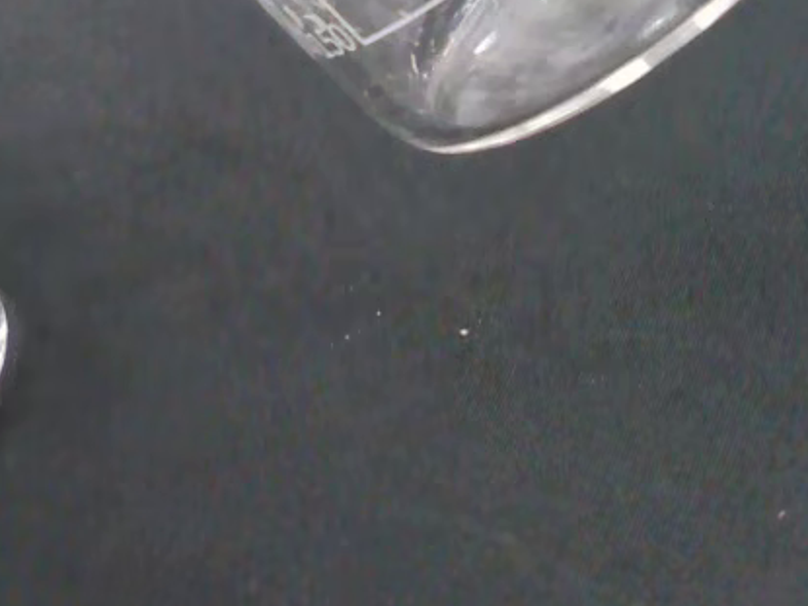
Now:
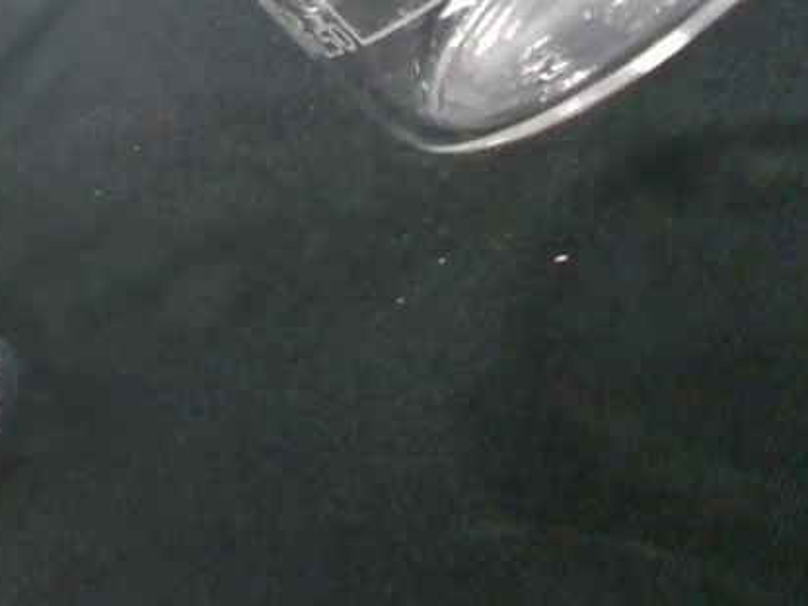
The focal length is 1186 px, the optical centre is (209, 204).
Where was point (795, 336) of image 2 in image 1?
[615, 415]
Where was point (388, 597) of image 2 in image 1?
[341, 549]
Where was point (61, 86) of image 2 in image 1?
[24, 52]
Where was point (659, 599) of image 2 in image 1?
[519, 573]
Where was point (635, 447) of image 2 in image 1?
[510, 472]
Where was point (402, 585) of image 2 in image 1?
[351, 543]
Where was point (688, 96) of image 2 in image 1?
[560, 218]
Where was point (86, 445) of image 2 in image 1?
[91, 399]
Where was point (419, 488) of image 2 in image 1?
[362, 477]
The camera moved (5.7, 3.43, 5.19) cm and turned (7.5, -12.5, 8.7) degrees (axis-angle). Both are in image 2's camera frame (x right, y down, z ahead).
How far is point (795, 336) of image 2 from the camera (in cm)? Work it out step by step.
Same point in image 1: (615, 415)
Lens distortion: too large to triangulate
Depth by eye ≈ 13.3 cm
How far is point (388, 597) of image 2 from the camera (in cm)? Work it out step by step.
Same point in image 1: (341, 549)
Lens distortion: small
Corrected for the turn = (341, 549) rotated by (-7.5, 12.5, -8.7) degrees = (697, 702)
Disparity in x = 697 - 388 = 309 px
Pixels from centre = 697 - 209 = 488 px
Depth = (focal length × move right - pixels from centre × move ahead) / disparity = (1186 × 5.7 - 488 × 5.19) / 309 = (6760.2 - 2532.72) / 309 = 4227.48 / 309 = 13.7 cm
